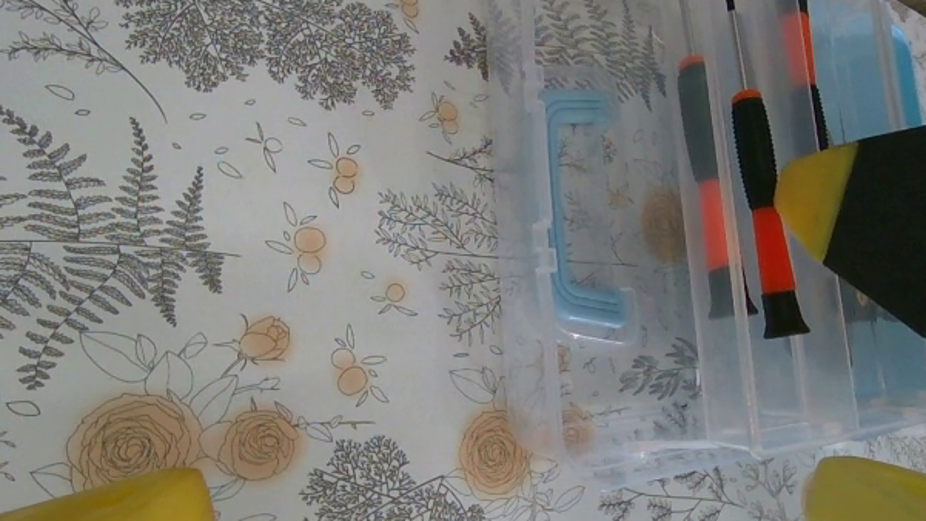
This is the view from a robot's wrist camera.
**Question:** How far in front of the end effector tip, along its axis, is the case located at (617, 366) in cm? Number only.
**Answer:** 20.4

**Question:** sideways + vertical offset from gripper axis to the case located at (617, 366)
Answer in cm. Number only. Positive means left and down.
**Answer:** (-6.2, 11.7)

